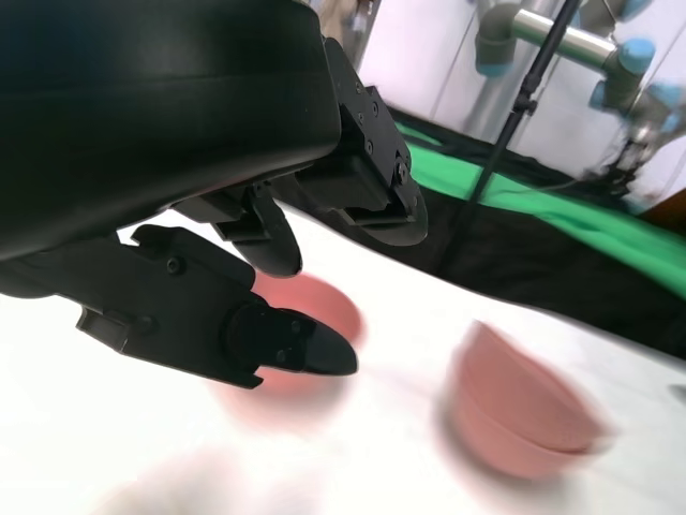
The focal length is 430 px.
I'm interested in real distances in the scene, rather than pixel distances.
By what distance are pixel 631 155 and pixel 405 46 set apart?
3.536 feet

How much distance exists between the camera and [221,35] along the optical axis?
6.7 cm

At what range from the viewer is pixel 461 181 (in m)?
0.826

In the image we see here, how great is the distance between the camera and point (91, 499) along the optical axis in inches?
8.24

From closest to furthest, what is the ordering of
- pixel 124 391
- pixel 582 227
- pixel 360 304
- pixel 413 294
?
pixel 124 391, pixel 360 304, pixel 413 294, pixel 582 227

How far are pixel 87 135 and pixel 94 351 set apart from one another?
0.920ft

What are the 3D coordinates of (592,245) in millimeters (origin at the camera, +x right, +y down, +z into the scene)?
(451, -23, 782)

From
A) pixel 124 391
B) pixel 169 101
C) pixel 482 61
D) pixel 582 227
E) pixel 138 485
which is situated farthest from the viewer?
pixel 482 61

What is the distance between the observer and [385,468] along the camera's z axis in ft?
0.950

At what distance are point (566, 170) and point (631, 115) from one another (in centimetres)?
79.5

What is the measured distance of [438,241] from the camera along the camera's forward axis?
2.751 feet

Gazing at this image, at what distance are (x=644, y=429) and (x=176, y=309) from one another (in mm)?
524

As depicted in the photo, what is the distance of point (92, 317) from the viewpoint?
84mm

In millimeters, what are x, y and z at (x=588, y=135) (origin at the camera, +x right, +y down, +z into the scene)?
(1015, -515, 1781)

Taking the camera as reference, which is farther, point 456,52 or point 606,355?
point 456,52

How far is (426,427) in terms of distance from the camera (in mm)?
340

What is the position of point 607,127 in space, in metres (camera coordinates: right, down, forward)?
(1.076, -0.544, 1.753)

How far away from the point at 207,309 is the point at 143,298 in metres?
0.016

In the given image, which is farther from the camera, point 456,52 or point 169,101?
point 456,52

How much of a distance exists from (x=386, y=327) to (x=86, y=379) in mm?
280

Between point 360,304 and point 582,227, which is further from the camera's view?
point 582,227

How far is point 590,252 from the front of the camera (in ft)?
2.579

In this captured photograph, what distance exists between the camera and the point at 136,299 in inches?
3.40
